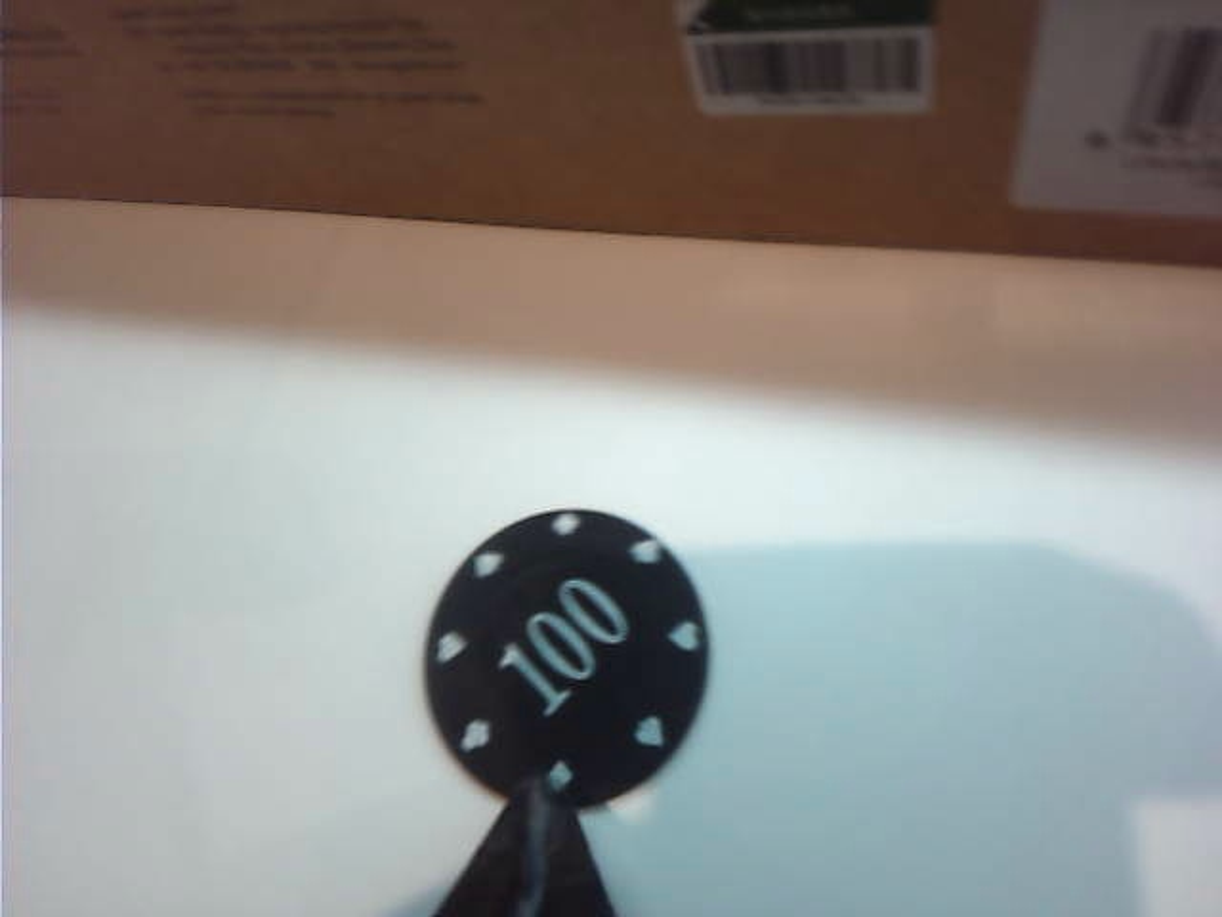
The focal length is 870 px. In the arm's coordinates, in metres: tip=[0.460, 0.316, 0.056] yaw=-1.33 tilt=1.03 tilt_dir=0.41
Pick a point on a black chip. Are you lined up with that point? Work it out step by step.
Black chip: pixel (566, 654)
Spot straight below the gripper: (578, 804)
Error right in the image ≈ -0.002 m
Error up in the image ≈ 0.017 m
Image right, in the arm's axes = (cos(yaw), sin(yaw)) = (cos(-1.33), sin(-1.33)) = (0.238, -0.971)
Image up, in the arm's axes = (-sin(yaw), cos(yaw)) = (0.971, 0.238)
Move = error right · image right + error up · image up = -0.002 · (0.238, -0.971) + 0.017 · (0.971, 0.238) = (0.016, 0.006) m
Goal = tip + move = (0.460, 0.316) + (0.016, 0.006) = (0.476, 0.322) m
Distance to move = √(0.016² + 0.006²) = 0.017 m
Lined up (within 0.02 m)? 0.017 < 0.02, so yes
